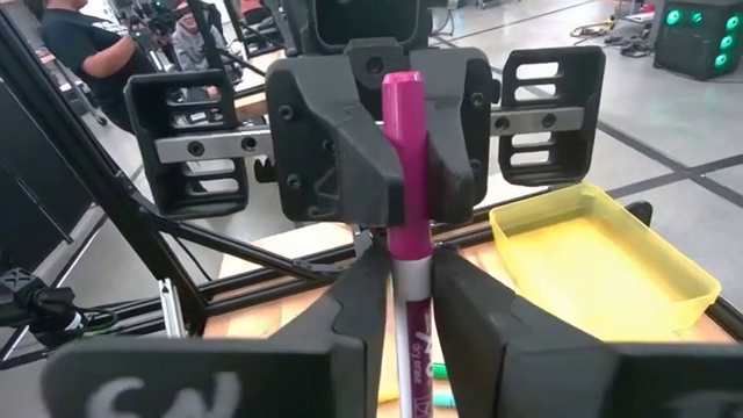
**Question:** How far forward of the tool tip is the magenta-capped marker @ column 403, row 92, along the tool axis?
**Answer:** 0.7 cm

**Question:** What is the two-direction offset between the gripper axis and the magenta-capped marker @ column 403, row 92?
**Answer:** 0.2 cm left, 4.9 cm up

